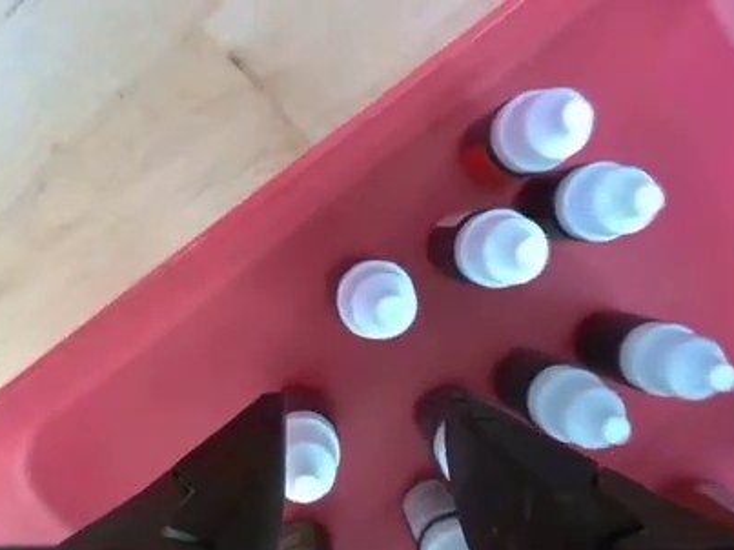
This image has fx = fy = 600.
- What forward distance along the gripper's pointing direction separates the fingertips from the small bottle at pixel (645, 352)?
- 0.032 m along the approach axis.
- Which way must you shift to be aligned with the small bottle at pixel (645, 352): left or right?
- Right, I think.
